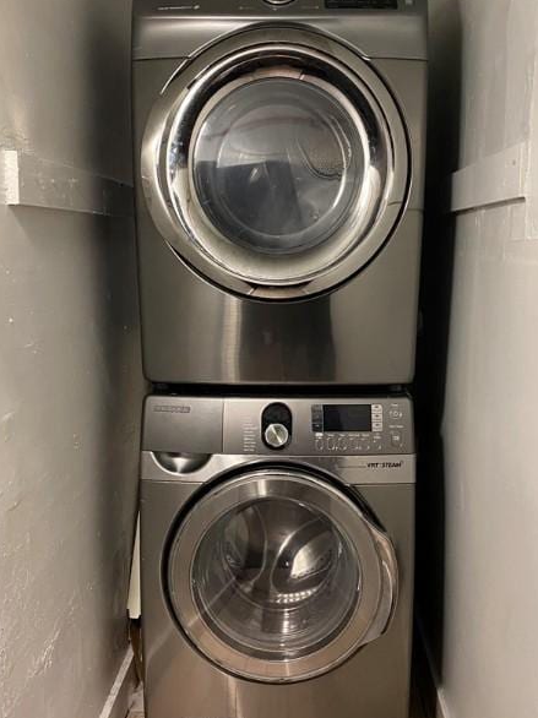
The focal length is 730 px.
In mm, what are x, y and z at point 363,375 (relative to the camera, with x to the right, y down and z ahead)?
(206, 36, 1587)

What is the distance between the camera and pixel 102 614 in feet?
5.63

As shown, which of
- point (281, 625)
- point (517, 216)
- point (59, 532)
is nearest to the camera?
point (517, 216)

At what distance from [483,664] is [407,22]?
1278 millimetres

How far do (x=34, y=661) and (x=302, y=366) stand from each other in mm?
766

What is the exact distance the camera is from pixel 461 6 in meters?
1.65

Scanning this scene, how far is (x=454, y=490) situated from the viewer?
1.64 meters

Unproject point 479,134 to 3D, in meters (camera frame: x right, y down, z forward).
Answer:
(0.42, -0.45, 1.46)

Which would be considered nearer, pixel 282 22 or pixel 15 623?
pixel 15 623

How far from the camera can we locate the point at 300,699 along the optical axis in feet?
5.40

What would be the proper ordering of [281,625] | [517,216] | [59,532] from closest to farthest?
[517,216] → [59,532] → [281,625]

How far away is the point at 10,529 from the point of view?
121cm

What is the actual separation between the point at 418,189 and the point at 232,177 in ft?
1.28

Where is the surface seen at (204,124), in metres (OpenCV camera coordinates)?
(-0.13, -0.48, 1.52)

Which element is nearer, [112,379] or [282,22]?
[282,22]

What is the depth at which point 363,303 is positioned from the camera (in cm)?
155

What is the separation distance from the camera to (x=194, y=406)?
1.60 metres

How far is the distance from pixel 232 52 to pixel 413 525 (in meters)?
1.06

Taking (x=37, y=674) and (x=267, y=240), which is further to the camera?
(x=267, y=240)

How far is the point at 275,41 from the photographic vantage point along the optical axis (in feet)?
4.84

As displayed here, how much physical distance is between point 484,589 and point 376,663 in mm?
386

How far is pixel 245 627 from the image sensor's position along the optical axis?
5.48 ft

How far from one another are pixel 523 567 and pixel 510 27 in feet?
2.98
